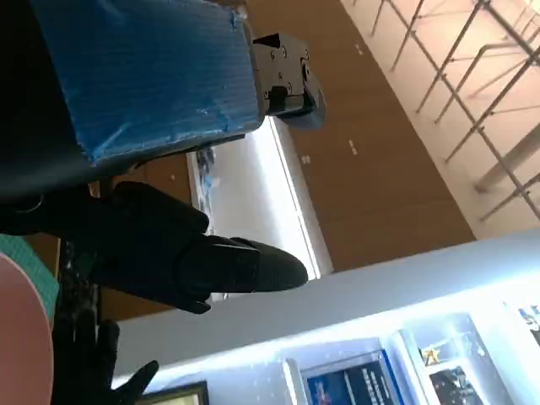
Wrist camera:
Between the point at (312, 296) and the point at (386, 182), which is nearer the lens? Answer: The point at (312, 296)
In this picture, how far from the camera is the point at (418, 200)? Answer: 73.7 in
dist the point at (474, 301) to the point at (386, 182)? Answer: 38.5 in
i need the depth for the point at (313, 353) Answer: 40.9 in
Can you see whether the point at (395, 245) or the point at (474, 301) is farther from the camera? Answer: The point at (395, 245)
